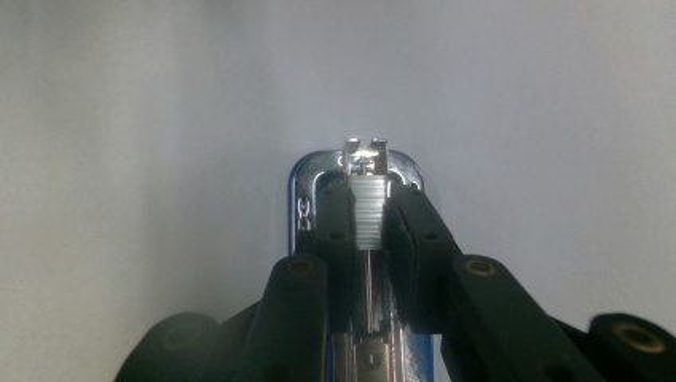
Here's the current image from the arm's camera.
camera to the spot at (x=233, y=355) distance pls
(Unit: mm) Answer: 55
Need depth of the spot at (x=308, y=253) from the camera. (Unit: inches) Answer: 3.0
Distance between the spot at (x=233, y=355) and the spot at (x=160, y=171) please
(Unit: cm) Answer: 12.2
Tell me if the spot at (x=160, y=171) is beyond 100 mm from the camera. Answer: Yep.
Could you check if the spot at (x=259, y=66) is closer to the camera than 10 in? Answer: Yep.
